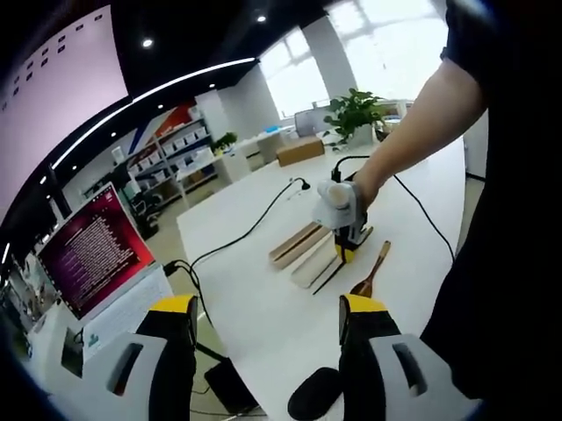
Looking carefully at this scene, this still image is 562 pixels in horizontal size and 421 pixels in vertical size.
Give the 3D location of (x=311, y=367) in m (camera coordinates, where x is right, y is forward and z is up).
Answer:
(0.058, 0.214, -0.247)

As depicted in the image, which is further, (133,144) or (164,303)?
(133,144)

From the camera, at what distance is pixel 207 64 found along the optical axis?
3128 millimetres

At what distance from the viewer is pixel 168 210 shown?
175.01 inches

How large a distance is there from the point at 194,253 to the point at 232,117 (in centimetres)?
572.9

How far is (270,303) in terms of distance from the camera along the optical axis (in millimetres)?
354

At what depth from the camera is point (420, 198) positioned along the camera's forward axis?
0.441m

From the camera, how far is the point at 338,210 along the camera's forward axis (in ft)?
0.843

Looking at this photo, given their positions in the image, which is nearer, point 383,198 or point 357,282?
point 357,282

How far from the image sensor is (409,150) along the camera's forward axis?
0.224m

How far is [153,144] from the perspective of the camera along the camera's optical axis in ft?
14.355

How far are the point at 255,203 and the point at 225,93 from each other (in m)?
5.822

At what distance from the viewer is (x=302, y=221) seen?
570 mm

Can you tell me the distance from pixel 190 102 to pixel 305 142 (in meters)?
5.365

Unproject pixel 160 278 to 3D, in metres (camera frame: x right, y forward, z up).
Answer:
(-0.261, 0.343, -0.151)

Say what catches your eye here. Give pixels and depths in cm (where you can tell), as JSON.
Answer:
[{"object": "case", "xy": [300, 253], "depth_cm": 44.9}, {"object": "red screen", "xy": [93, 251]}, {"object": "chopstick", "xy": [327, 280], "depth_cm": 35.8}, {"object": "table", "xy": [263, 307], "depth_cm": 35.2}, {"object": "black cable", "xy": [255, 227]}]

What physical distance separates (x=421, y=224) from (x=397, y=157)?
24.9cm

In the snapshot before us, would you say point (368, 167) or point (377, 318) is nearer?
point (377, 318)
